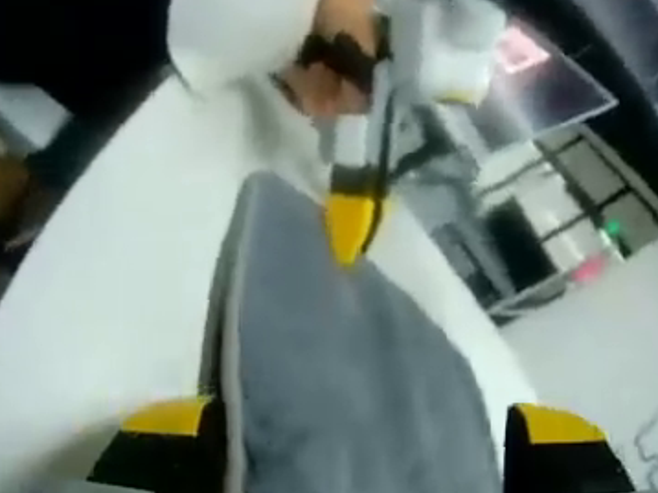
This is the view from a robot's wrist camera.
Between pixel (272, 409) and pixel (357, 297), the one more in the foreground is pixel (272, 409).
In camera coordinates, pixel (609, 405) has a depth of 198.3 cm.
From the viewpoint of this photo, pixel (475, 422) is 32.8 cm away.
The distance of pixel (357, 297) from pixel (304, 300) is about 6.7 cm.
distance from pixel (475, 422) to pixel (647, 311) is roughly 272.6 cm
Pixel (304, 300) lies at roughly 19.2 cm from the camera.
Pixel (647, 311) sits 204.2 cm from the camera.
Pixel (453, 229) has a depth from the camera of 231.4 cm.
